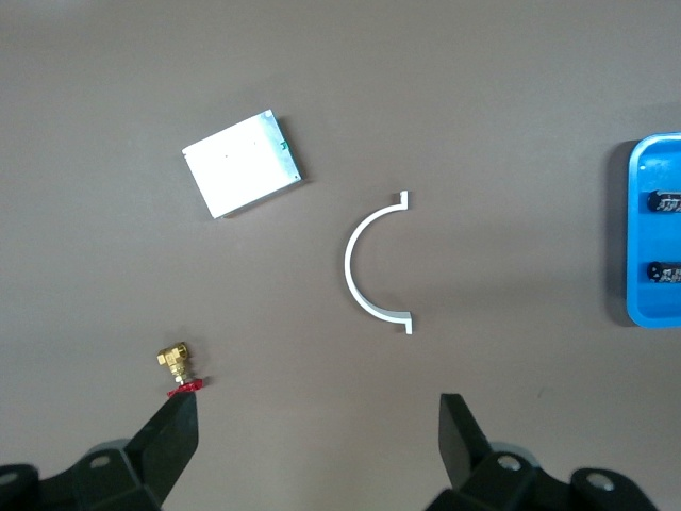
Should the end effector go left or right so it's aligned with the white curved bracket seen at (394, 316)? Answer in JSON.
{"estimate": "right"}
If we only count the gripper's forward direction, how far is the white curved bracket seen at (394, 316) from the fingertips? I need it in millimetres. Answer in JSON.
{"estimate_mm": 417}
